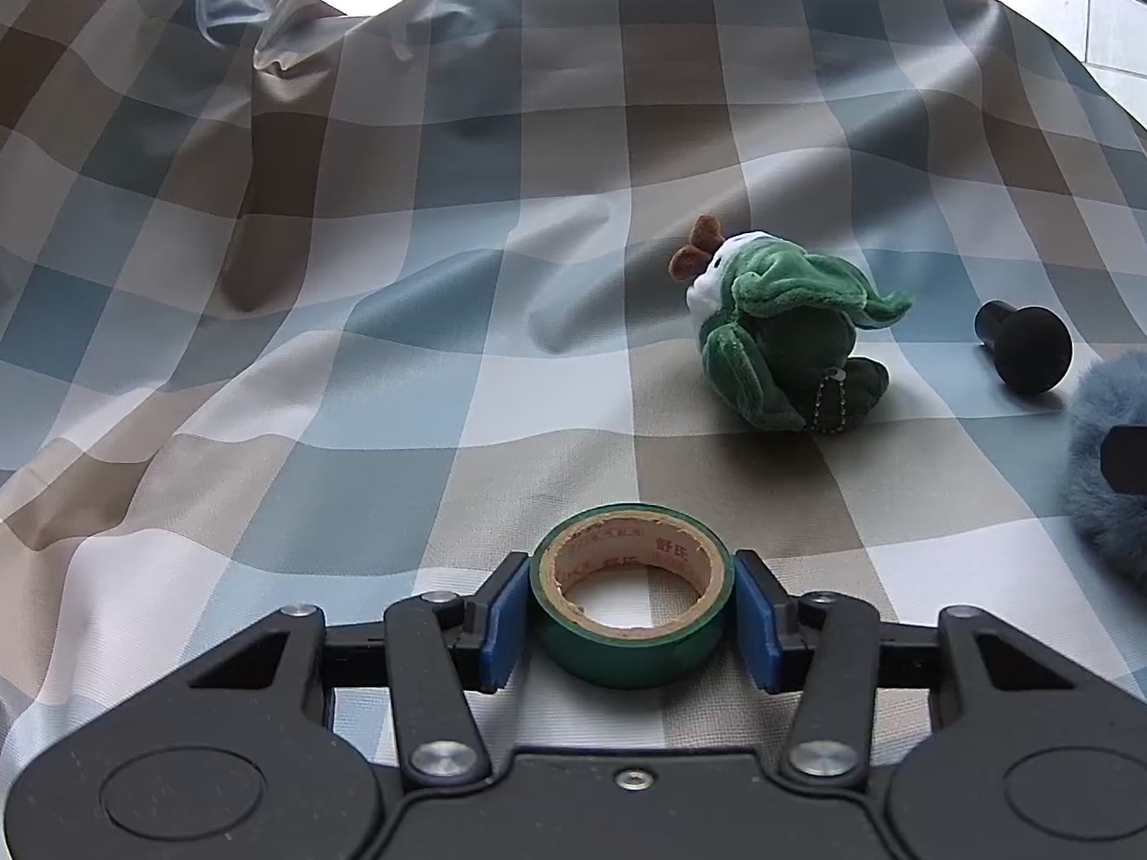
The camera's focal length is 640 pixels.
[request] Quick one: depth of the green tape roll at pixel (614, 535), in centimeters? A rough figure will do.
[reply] 16 centimeters
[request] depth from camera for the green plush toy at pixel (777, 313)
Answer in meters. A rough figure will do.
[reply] 0.20 meters
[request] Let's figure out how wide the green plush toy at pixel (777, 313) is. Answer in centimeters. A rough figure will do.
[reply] 8 centimeters
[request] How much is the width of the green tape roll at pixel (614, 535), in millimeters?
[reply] 42 millimeters
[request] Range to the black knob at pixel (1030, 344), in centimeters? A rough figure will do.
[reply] 23 centimeters
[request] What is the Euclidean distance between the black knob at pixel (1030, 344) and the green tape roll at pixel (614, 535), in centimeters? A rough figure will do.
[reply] 19 centimeters
